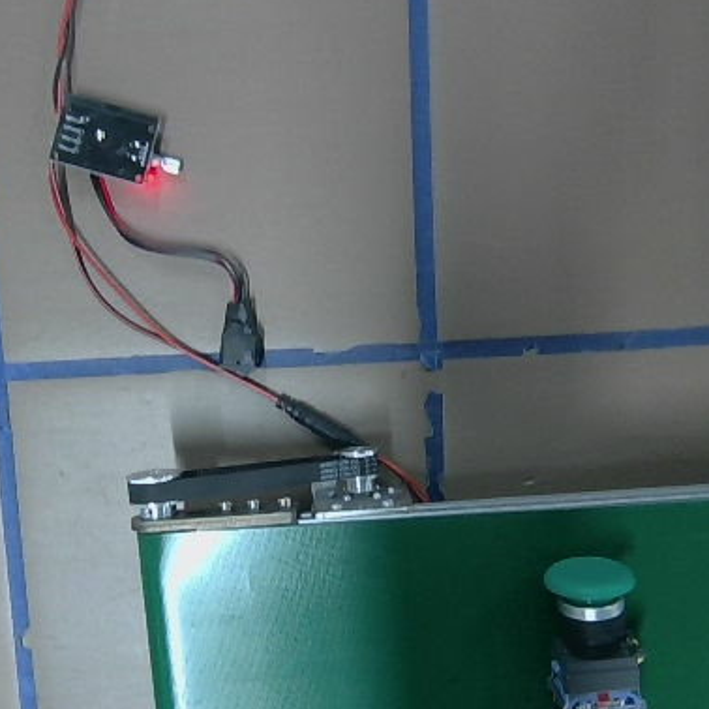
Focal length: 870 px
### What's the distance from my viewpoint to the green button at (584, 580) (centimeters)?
Close to 39.6cm.

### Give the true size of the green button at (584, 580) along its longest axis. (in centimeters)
Approximately 4.0cm.

